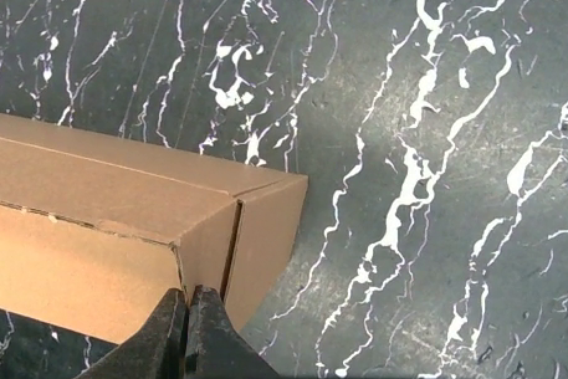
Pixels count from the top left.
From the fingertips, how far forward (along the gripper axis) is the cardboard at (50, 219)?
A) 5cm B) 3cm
B
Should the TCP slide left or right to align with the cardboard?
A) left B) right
A
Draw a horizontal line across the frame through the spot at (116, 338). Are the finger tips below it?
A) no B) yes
A
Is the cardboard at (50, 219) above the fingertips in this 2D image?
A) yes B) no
A
